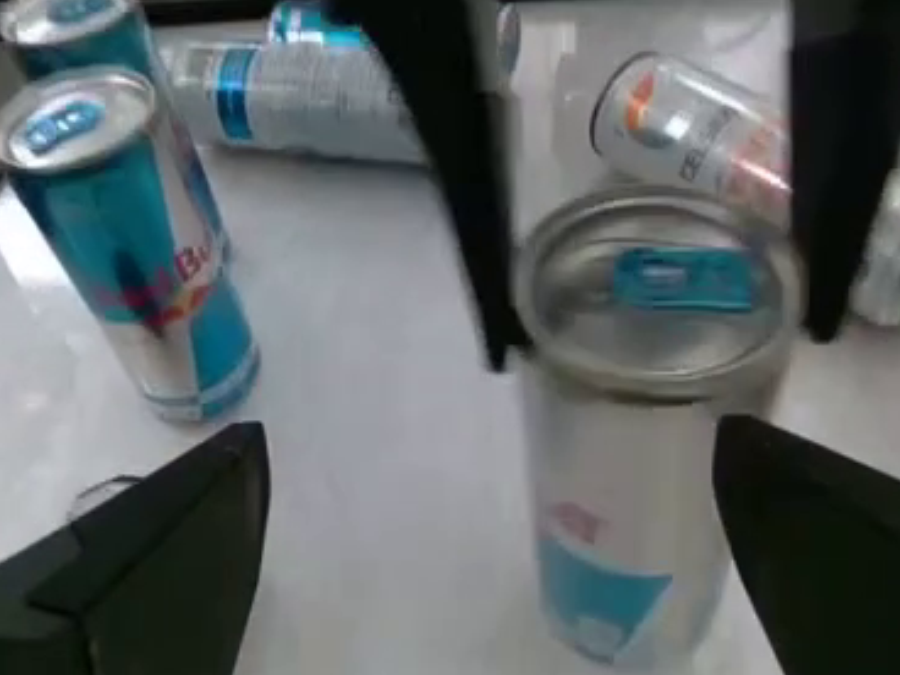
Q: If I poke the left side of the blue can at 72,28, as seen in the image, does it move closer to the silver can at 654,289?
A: yes
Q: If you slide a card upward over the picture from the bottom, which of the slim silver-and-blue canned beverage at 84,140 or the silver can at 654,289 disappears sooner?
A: the silver can
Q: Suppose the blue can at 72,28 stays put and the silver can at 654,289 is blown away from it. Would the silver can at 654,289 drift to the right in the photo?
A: yes
